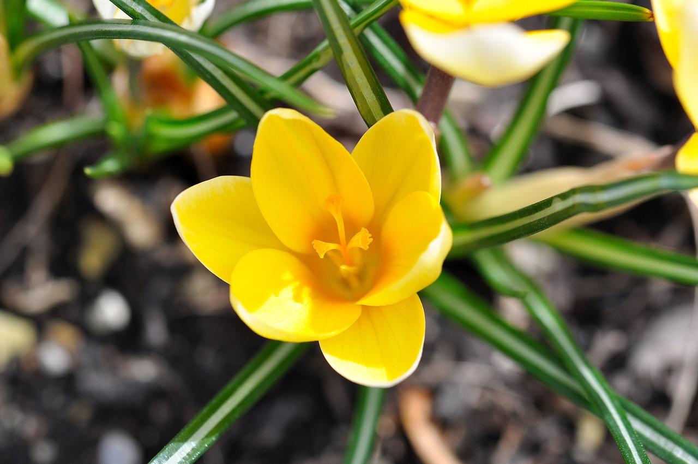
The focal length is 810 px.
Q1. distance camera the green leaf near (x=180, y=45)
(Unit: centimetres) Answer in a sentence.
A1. Seen from the camera, the green leaf near (x=180, y=45) lies at a depth of 11.7 centimeters.

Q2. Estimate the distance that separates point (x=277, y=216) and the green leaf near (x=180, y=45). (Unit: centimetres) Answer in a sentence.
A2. The green leaf near (x=180, y=45) lies at a distance from point (x=277, y=216) of about 3.1 centimeters.

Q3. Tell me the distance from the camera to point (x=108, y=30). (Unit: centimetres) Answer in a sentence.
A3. From where the picture was taken, point (x=108, y=30) is about 12.5 centimeters away.

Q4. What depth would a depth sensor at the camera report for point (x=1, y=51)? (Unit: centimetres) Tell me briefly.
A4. The depth at point (x=1, y=51) is 16.6 centimeters.

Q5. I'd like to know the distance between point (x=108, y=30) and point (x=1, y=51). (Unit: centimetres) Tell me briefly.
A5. The straight-line distance between point (x=108, y=30) and point (x=1, y=51) is 5.3 centimeters.

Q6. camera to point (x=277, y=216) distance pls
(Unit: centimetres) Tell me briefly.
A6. From the lens, point (x=277, y=216) is about 13.0 centimeters away.

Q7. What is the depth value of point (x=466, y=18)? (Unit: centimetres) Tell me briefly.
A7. Point (x=466, y=18) lies at roughly 11.4 centimeters from the camera.

